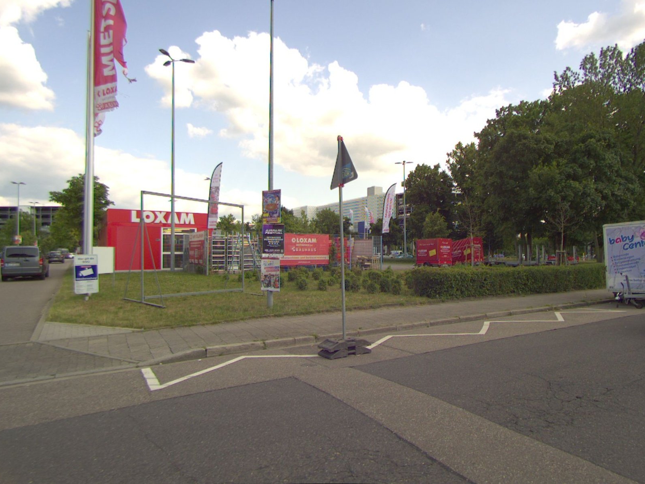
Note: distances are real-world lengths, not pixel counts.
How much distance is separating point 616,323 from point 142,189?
11929 millimetres

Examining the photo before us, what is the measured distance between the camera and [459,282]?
42.0 feet

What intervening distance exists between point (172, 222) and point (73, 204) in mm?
7969

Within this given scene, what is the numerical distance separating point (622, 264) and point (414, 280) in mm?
6203

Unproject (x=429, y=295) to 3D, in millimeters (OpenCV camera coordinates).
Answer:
(3305, 1601, 12183)

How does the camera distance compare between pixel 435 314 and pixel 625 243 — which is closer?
pixel 435 314

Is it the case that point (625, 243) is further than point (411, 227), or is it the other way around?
point (411, 227)

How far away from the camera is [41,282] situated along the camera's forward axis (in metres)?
18.7

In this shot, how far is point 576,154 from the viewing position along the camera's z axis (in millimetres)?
28087

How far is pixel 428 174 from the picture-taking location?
78307mm

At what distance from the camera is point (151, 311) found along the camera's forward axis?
921 centimetres

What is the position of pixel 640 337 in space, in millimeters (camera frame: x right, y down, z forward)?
(5479, 1585, 6671)

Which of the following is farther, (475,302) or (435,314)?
(475,302)

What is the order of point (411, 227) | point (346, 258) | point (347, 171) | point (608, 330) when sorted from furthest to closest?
point (411, 227), point (346, 258), point (608, 330), point (347, 171)

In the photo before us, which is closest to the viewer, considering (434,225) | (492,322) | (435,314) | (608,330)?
(608,330)

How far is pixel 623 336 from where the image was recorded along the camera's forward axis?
675cm

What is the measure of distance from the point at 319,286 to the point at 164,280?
7.14 m

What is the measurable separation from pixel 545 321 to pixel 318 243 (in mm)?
16250

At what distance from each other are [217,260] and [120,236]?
6.77 metres

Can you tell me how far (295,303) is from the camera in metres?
10.1

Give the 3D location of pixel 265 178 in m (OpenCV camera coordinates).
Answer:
(-1.48, -1.58, 10.44)

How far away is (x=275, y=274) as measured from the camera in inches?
405

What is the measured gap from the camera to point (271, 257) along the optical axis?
34.0 ft
